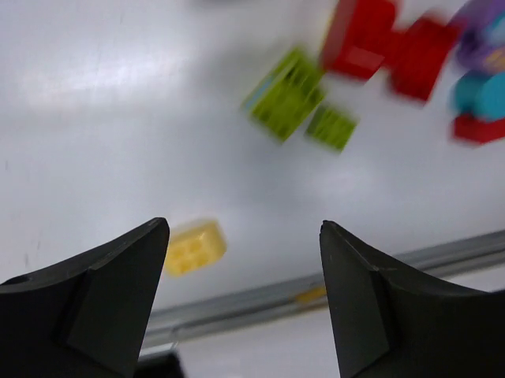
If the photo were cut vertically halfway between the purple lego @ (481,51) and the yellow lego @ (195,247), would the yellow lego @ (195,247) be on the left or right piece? left
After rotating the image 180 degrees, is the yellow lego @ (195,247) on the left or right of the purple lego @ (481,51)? right
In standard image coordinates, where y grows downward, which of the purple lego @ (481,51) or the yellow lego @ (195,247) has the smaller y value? the purple lego
